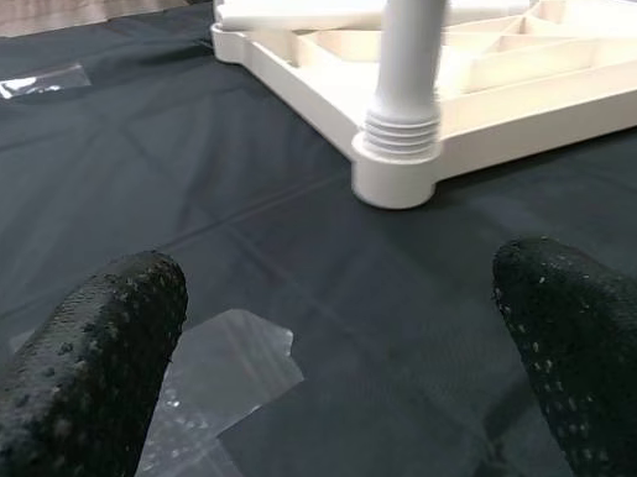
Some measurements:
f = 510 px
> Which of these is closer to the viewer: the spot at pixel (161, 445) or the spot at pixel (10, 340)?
It's the spot at pixel (161, 445).
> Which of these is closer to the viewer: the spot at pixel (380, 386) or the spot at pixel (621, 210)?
It's the spot at pixel (380, 386).
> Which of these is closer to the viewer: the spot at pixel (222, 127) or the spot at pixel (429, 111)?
It's the spot at pixel (429, 111).
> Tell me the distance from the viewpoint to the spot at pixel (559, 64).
It's about 17.4 in away.
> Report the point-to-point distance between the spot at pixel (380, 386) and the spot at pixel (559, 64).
Estimated: 14.6 in.
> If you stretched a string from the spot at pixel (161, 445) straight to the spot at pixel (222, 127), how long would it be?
Best guess: 10.3 in.
